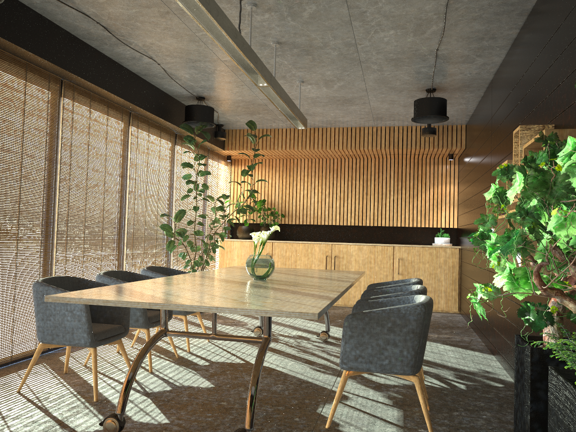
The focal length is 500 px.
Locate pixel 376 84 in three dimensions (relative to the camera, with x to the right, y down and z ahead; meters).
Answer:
(1.22, -1.81, 6.86)

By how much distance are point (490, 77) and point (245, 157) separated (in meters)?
5.67

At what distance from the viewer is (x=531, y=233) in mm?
1683

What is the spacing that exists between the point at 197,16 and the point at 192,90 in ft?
13.3

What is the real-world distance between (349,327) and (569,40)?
252 centimetres

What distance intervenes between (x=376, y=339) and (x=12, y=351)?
3826 mm

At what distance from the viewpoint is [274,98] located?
5527 mm

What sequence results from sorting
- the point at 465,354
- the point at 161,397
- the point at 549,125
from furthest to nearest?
the point at 465,354 → the point at 161,397 → the point at 549,125

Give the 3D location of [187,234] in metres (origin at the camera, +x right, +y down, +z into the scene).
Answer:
(-1.82, 0.34, 9.01)

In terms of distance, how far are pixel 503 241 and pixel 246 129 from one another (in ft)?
28.0

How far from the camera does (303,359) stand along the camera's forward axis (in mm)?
5577

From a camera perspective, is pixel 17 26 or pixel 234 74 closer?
pixel 17 26

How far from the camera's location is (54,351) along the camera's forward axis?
557 centimetres

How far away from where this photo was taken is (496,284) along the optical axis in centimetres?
199

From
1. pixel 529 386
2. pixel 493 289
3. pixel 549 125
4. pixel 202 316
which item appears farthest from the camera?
pixel 202 316

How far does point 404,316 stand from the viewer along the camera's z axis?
11.5 ft

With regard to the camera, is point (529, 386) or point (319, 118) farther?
point (319, 118)

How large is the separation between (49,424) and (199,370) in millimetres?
1701

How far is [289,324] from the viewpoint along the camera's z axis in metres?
7.77

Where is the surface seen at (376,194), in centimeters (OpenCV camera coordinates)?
(185, -44, 1051)

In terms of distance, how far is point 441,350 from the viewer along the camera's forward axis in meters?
6.25

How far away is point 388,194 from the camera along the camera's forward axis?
1045cm
